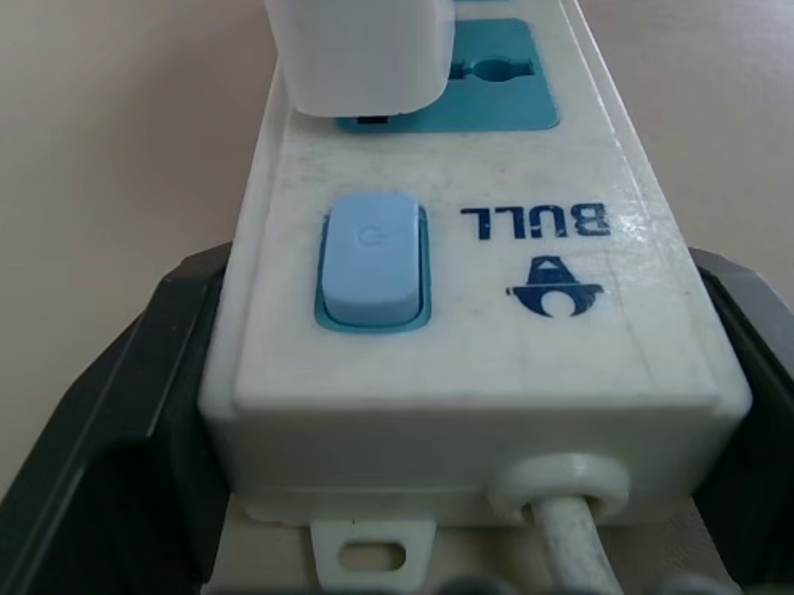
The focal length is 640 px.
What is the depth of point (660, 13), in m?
0.185
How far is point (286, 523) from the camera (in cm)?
8.2
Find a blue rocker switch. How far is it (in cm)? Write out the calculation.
Position in the image: (372, 260)
Opposite edges: (321, 259), (421, 259)
Apparent span = 421 - 321 = 100 px
Actual span ≈ 1.1 cm
Depth = focal length * actual span / apparent span = 640 * 1.1 / 100 = 7.0 cm
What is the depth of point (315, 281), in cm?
7.5
